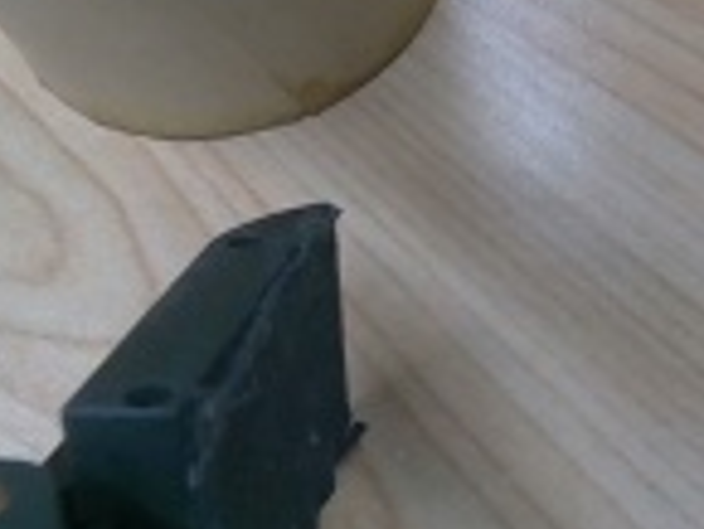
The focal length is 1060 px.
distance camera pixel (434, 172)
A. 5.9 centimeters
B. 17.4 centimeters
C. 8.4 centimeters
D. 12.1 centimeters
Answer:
D.
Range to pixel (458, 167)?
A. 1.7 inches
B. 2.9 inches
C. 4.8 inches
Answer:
C.
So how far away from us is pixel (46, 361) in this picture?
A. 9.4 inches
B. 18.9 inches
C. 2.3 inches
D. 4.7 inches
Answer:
D.
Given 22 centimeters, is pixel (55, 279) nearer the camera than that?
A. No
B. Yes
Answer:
B.
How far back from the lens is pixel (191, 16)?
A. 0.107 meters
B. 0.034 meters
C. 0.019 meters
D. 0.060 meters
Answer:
A.
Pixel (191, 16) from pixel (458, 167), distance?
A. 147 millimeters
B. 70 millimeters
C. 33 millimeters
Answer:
C.
